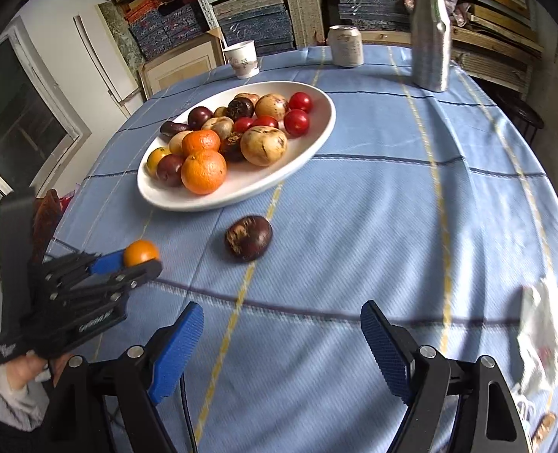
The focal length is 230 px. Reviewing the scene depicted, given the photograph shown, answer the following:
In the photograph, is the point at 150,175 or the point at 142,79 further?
the point at 142,79

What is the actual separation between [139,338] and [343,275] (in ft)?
0.640

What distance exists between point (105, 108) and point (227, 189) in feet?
4.916

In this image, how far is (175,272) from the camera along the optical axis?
0.207 m

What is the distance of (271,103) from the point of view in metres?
0.265

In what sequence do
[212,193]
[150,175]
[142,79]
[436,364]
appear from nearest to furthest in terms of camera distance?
[436,364] → [212,193] → [150,175] → [142,79]

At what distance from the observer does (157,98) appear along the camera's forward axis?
22.35 inches

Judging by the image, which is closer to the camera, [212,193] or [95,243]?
[212,193]

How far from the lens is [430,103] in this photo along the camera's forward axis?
0.260 meters

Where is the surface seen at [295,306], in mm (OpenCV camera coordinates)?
(12, 58, 164)

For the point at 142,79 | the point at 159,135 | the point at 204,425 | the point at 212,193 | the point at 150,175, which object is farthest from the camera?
the point at 142,79

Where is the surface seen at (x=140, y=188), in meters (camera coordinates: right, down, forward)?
(-0.160, -0.046, 0.235)

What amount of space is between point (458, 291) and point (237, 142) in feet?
0.824

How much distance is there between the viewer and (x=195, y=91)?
1.655 ft

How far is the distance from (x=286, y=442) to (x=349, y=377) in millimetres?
65

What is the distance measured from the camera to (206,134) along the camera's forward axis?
23.8cm

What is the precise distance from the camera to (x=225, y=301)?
17.9 centimetres

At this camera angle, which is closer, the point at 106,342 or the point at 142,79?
the point at 106,342

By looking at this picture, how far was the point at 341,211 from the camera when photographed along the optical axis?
199 mm

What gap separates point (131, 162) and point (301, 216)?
0.363 metres

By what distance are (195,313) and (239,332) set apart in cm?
7.1

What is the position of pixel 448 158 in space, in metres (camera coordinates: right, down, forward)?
(0.180, -0.076, 0.195)

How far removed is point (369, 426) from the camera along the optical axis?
0.327 ft
